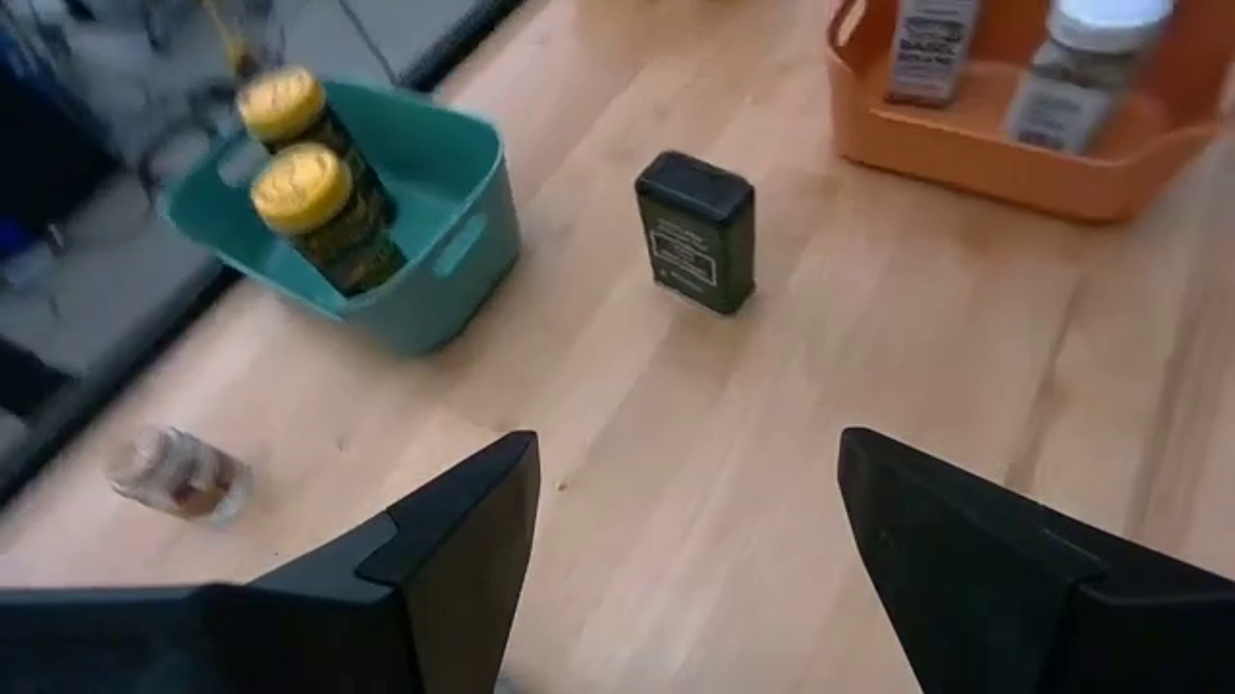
how far away is the small grey-brown-topped jar seen at (x=176, y=475) from the camera in this shot
=> approximately 12.7 in
Let's figure out how wide the small grey-brown-topped jar seen at (x=176, y=475) is.
=> approximately 1.6 in
Width of the slim black jar seen at (x=695, y=232) please.
=> approximately 2.4 in
